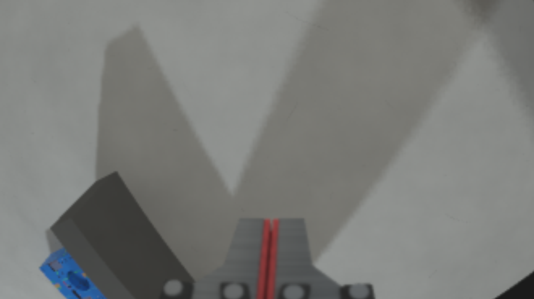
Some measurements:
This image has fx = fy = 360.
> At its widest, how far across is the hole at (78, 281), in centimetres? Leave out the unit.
2.8
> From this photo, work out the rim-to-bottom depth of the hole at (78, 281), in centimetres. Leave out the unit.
0.8
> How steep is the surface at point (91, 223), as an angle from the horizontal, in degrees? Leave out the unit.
90
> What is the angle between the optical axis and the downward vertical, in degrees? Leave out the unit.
24
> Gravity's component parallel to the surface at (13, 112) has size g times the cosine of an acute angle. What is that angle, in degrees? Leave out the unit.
90
